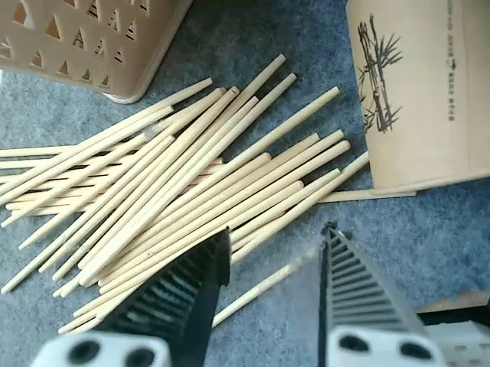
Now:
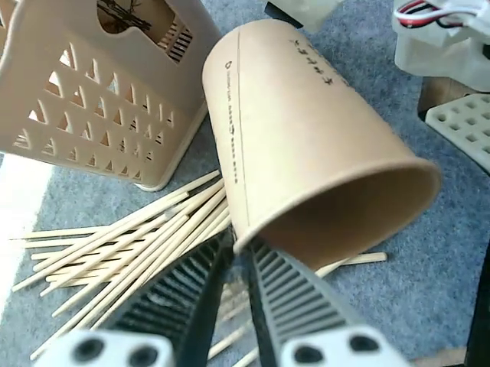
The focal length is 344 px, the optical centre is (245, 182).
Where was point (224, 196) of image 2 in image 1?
[220, 113]
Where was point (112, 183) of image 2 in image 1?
[74, 91]
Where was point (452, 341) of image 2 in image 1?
[479, 283]
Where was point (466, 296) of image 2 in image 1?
out of view
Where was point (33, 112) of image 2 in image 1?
out of view
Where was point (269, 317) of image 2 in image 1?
on the gripper
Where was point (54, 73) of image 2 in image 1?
out of view
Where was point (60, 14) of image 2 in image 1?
out of view
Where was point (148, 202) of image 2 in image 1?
[121, 118]
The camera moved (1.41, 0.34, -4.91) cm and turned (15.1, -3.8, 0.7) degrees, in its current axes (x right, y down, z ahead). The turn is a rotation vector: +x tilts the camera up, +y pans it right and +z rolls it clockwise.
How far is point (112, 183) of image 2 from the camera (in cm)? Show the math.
In image 1: (74, 91)
Lens distortion: small
Corrected for the turn = (74, 91) rotated by (-15.1, 3.8, -0.7) degrees = (106, 187)
Disparity in x = 106 - 112 = -6 px, too small to triangulate
Estimated depth: about 30.9 cm
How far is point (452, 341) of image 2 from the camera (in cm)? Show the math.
In image 1: (479, 283)
Lens distortion: small
Corrected for the turn = (479, 283) rotated by (-15.1, 3.8, -0.7) degrees = (550, 398)
Disparity in x = 550 - 452 = 98 px
Pixels from centre = 550 - 245 = 305 px
Depth = (focal length * move right - pixels from centre * move ahead) / disparity = (344 * 1.41 - 305 * (-4.91)) / 98 = (485.04 - (-1497.55)) / 98 = 1982.59 / 98 = 20.2 cm
